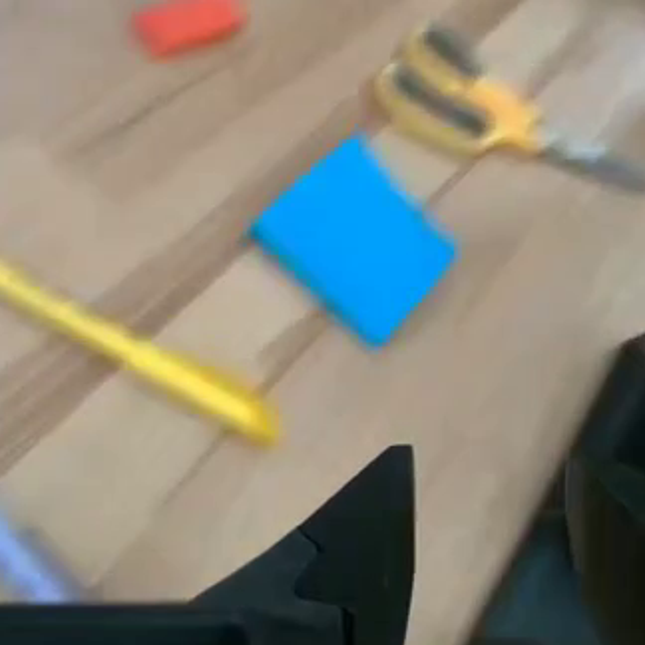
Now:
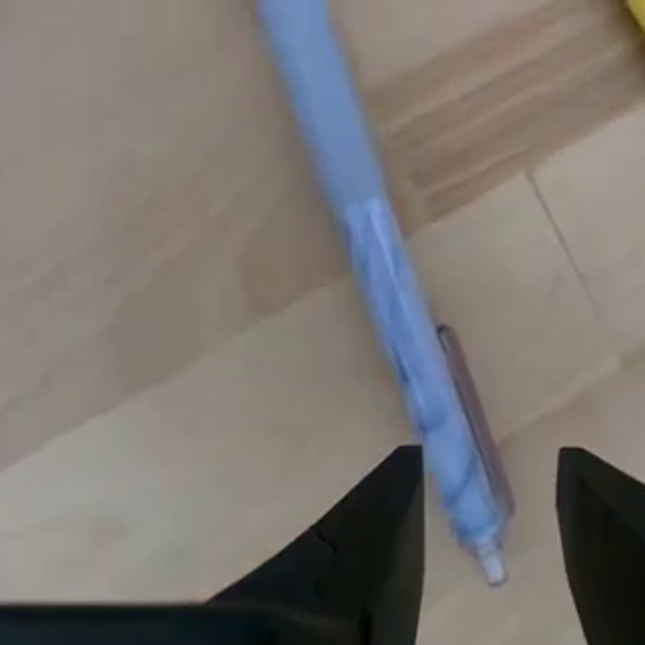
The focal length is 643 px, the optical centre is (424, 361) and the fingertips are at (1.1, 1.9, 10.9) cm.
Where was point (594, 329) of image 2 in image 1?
[129, 498]
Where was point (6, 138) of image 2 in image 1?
out of view
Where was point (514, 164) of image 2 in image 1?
[40, 433]
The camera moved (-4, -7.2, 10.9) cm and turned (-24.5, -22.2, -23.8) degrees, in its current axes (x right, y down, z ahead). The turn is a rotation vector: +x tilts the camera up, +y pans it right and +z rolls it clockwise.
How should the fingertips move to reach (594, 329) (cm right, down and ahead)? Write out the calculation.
Same point in image 1: (129, 498)
Lens distortion: small
With the camera's turn undone = (129, 498) rotated by (24.5, 22.2, 23.8) degrees = (417, 150)
Disparity in y = 150 - 329 = -179 px
Pixels from centre = 150 - 361 = -211 px
Depth = (focal length * move down - pixels from centre * move ahead) / disparity = (643 * (-7.2) - (-211) * 10.9) / (-179) = (-4629.6 - (-2299.9)) / (-179) = -2329.7 / (-179) = 13.0 cm
Right of the camera = (x - centre x) * depth / focal length = (594 - 424) * 13.0 / 643 = 3.4 cm
Down from the camera = (y - centre y) * depth / focal length = (329 - 361) * 13.0 / 643 = -0.6 cm
From the fingertips = (right, down, depth) - fingertips = (3.4, -0.6, 13.0) - (1.1, 1.9, 10.9) = (2.3, -2.5, 2.1) cm
If I closed now, would that point be between the fingertips? no
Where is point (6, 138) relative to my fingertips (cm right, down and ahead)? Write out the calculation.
Same point in image 1: out of view, so can't triangulate
Depth ≈ 11.4 cm
Right of the camera = (x - centre x) * depth / focal length = (6 - 424) * 11.4 / 643 = -7.4 cm
Down from the camera = (y - centre y) * depth / focal length = (138 - 361) * 11.4 / 643 = -4.0 cm
From the fingertips = (right, down, depth) - fingertips = (-7.4, -4.0, 11.4) - (1.1, 1.9, 10.9) = (-8.5, -5.9, 0.5) cm
If I closed now, would that point be between the fingertips? no
